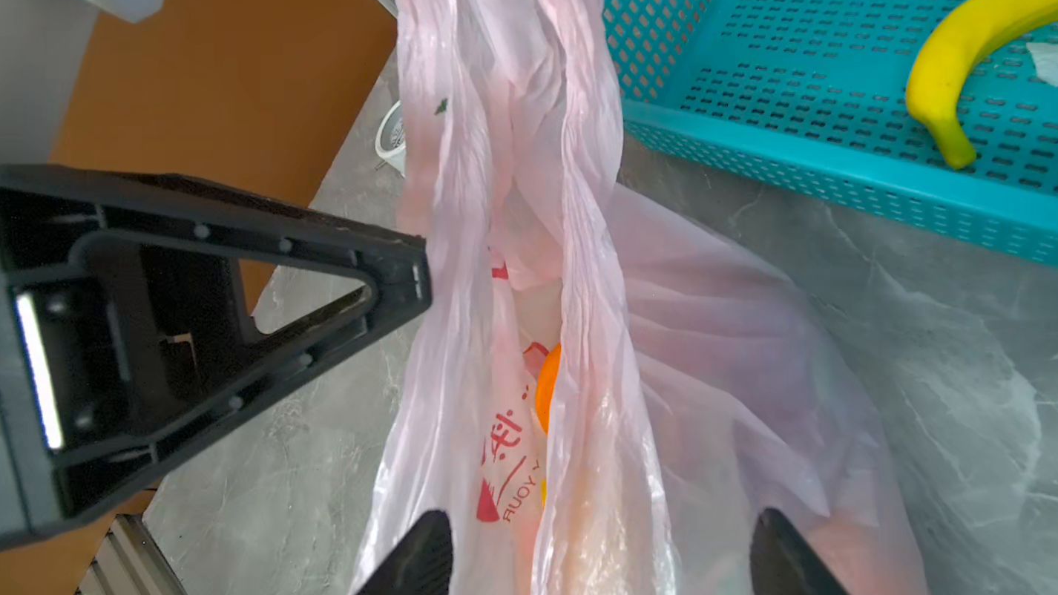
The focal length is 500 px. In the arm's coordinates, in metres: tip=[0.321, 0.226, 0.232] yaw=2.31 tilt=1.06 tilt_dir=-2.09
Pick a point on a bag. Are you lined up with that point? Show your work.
Bag: pixel (643, 573)
Going straight down, the gripper lands at: (792, 539)
Gap right in the picture ≈ -0.014 m
Gap up in the picture ≈ -0.008 m
Picture right, in the arm's axes = (cos(yaw), sin(yaw)) = (cos(2.31), sin(2.31)) = (-0.674, 0.739)
Picture up, in the arm's axes = (-sin(yaw), cos(yaw)) = (-0.739, -0.674)
Move = gap right × picture right + gap up × picture up = -0.014 × (-0.674, 0.739) + (-0.008) × (-0.739, -0.674) = (0.015, -0.005) m
Goal = tip + move = (0.321, 0.226) + (0.015, -0.005) = (0.336, 0.221) m
Length of the move = √(0.015² + (-0.005)²) = 0.016 m
Lined up (within 0.02 m)? 0.016 < 0.02, so yes
